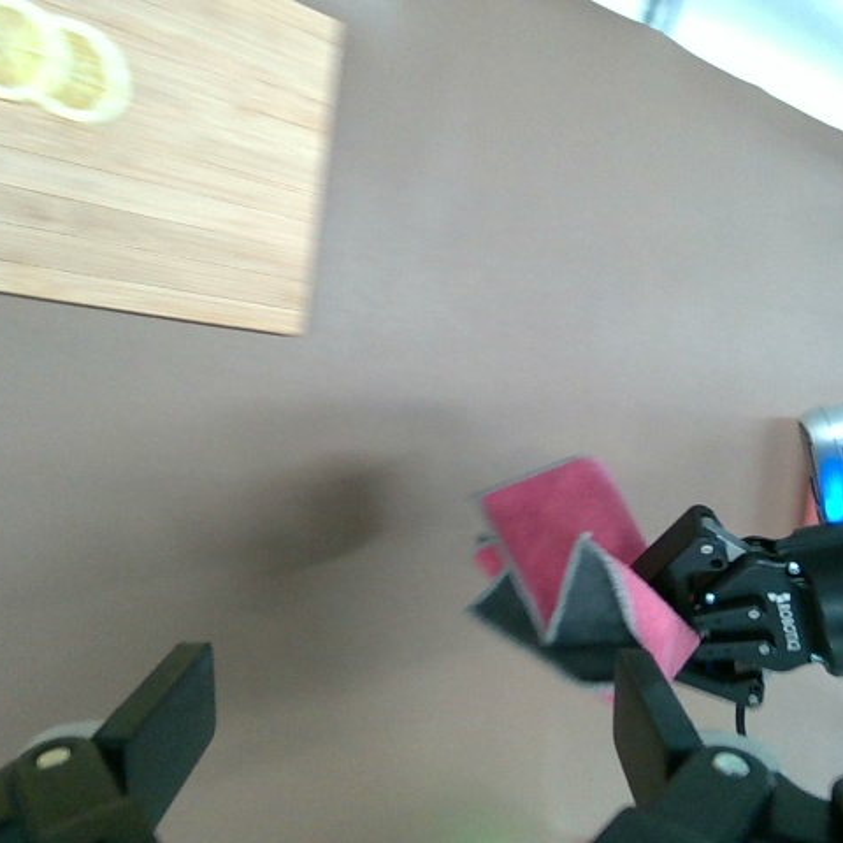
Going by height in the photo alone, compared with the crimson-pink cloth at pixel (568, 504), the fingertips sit lower.
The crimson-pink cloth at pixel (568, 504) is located 0.245 m from the end effector's fingertips.
